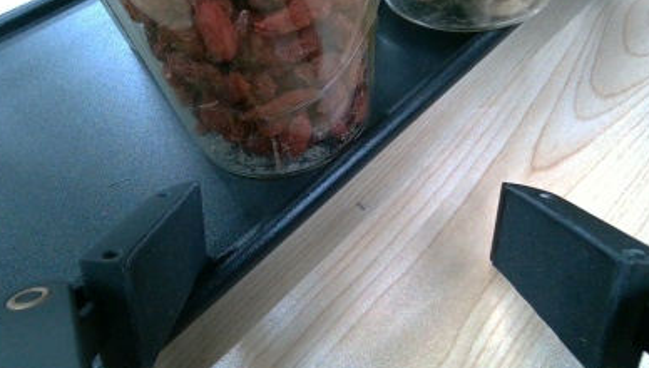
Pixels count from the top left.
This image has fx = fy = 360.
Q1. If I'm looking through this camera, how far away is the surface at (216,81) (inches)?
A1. 3.4 inches.

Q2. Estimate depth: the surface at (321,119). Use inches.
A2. 4.1 inches.

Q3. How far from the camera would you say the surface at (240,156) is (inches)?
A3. 4.4 inches.

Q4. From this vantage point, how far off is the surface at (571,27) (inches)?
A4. 6.3 inches.

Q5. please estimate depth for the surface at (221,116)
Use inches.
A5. 3.8 inches.

